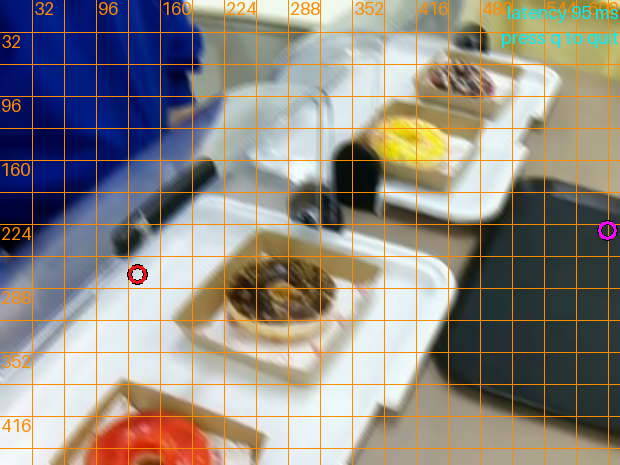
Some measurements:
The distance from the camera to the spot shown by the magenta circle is 69 centimeters.
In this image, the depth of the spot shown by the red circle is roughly 64 centimeters.
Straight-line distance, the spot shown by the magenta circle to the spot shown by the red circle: 51 centimeters.
